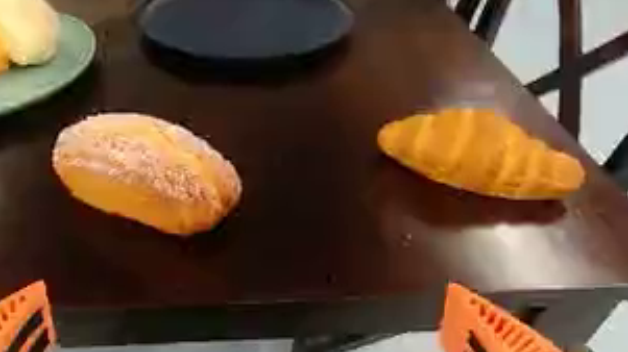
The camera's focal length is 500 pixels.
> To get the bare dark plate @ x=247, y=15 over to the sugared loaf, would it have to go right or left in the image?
left
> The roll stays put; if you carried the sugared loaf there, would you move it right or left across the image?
left
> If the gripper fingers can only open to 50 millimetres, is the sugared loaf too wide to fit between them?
yes
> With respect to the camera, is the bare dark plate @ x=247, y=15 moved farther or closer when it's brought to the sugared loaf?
closer
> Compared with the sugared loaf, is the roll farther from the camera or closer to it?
farther
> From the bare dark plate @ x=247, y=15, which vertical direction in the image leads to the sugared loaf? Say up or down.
down
